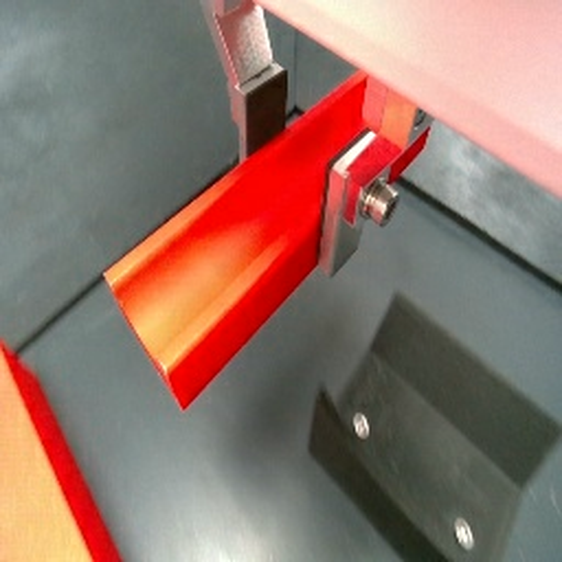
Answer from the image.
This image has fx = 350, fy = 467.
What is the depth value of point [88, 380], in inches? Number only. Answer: 10.6
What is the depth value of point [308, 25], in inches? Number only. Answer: 2.8
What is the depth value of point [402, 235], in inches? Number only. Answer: 13.1
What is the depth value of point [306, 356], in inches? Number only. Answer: 10.9
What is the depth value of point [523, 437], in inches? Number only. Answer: 8.7
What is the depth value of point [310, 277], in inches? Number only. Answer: 12.3
